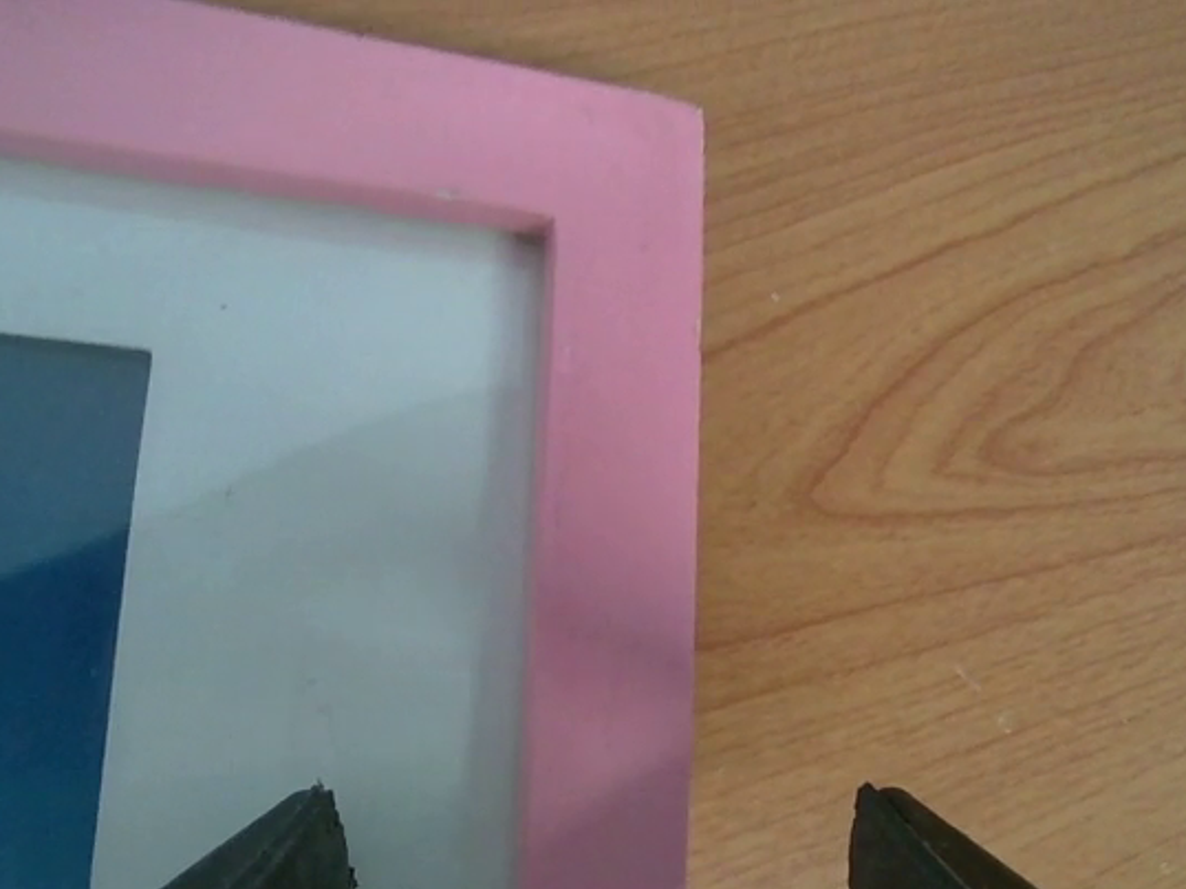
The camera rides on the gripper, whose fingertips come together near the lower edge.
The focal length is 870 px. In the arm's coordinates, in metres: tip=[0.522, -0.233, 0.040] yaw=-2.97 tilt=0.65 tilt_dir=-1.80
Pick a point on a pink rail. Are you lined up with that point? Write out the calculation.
Pink rail: at (616, 548)
Going straight down, the gripper lands at: (573, 828)
Error right in the image ≈ 0.005 m
Error up in the image ≈ 0.034 m
Image right, in the arm's axes = (cos(yaw), sin(yaw)) = (cos(-2.97), sin(-2.97)) = (-0.985, -0.171)
Image up, in the arm's axes = (-sin(yaw), cos(yaw)) = (0.171, -0.985)
Move = error right × image right + error up × image up = 0.005 × (-0.985, -0.171) + 0.034 × (0.171, -0.985) = (0.001, -0.034) m
Target = tip + move = (0.522, -0.233) + (0.001, -0.034) = (0.523, -0.267) m
Length of the move = √(0.001² + (-0.034)²) = 0.034 m
Lined up (within 0.02 m)? 0.034 ≥ 0.02, so no
